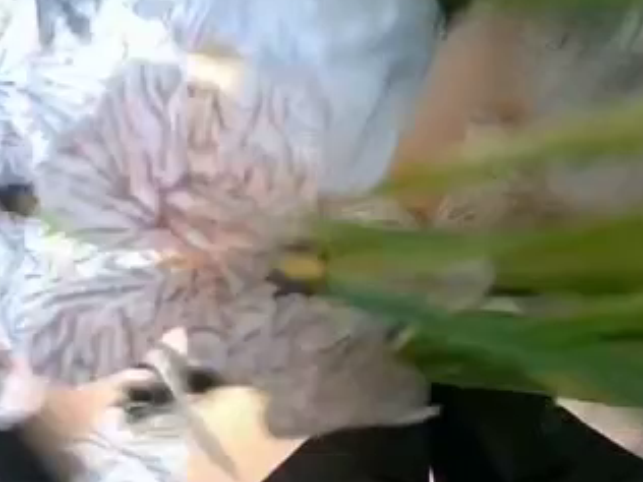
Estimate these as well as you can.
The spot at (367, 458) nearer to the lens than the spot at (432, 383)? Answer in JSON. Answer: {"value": true}
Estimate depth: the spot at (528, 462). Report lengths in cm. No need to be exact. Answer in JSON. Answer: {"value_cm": 6}
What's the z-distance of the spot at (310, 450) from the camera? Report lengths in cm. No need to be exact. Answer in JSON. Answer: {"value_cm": 6}
